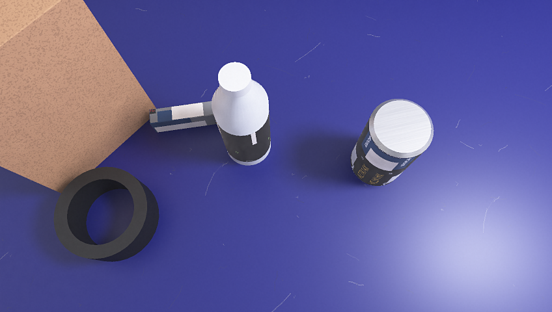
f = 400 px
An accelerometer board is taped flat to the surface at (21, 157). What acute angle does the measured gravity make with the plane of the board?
0 deg.
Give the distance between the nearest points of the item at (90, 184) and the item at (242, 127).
10.8cm.
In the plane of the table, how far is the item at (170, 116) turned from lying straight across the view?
9 deg.
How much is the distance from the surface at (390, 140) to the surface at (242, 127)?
15.0cm.
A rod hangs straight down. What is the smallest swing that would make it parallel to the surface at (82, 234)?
0 deg.
